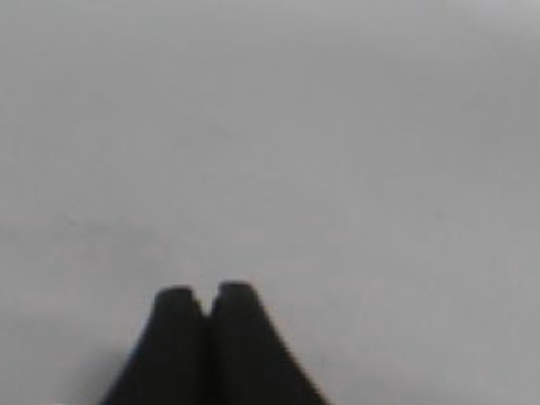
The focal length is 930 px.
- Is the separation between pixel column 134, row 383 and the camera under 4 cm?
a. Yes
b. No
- b
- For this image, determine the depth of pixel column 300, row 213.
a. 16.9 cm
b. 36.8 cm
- a
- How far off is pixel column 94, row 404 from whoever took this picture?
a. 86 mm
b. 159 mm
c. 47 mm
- b
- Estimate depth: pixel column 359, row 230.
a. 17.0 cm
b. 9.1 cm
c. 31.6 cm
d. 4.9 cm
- a
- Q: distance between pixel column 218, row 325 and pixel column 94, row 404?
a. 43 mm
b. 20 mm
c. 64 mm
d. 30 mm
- c
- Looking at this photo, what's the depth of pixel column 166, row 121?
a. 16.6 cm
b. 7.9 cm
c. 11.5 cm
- a
